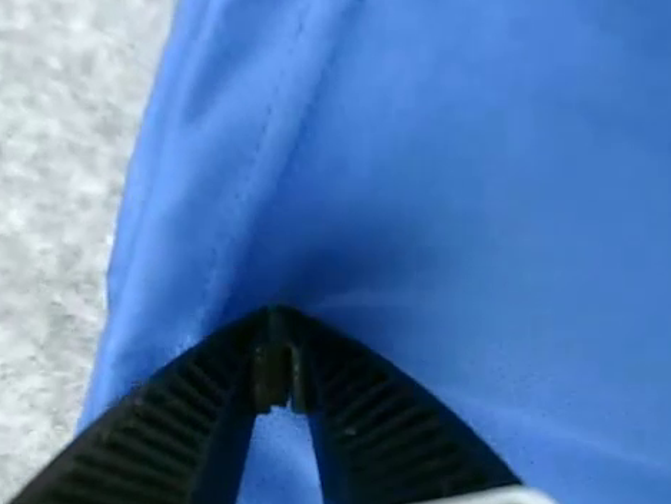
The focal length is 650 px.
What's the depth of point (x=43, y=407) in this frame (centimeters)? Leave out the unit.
13.8
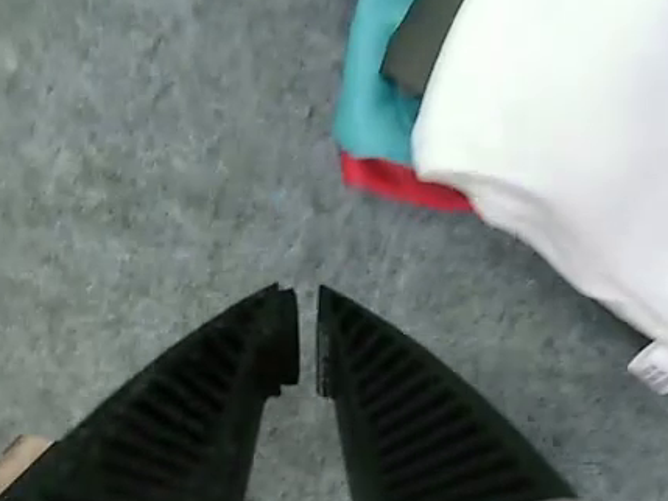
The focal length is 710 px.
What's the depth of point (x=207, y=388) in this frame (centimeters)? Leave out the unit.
10.5
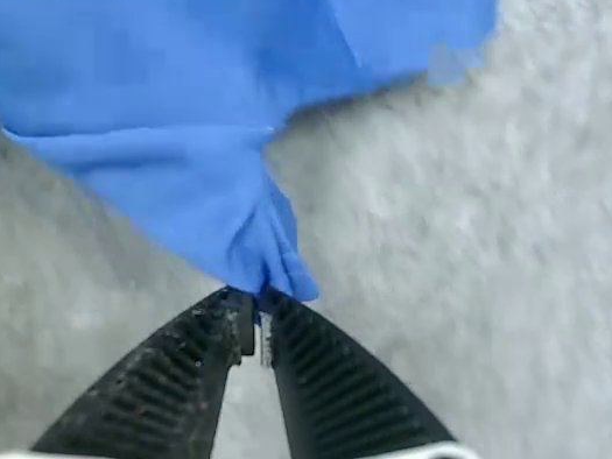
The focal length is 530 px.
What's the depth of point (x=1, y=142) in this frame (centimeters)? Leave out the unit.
16.9
